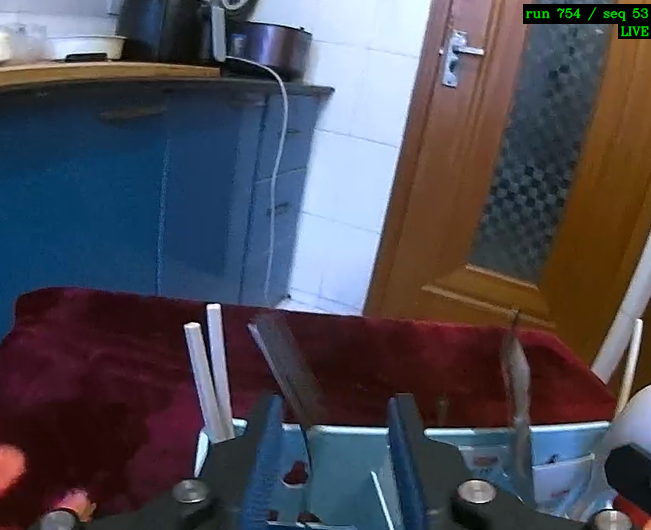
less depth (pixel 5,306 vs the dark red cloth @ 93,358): the dark red cloth @ 93,358
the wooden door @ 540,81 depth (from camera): 1.17 metres
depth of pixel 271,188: 1.27 metres
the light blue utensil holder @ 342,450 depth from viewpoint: 0.16 metres
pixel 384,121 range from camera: 1.39 metres
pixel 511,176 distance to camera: 1.30 metres
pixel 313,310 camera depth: 1.68 metres
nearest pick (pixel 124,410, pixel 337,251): pixel 124,410
